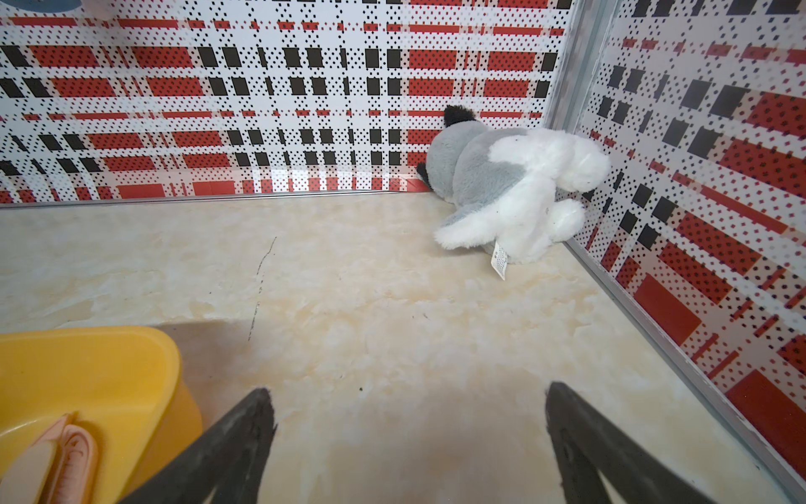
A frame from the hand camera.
From the hand camera's perspective, the grey-and-white plush dog is offset from the gripper centerline by 1.1 in up.
To reach the yellow box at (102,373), the hand has to go left.
Laterally, the grey-and-white plush dog lies away from the gripper tips by 3.4 in right.
The approach-axis offset between the TCP and the grey-and-white plush dog is 8.3 in.
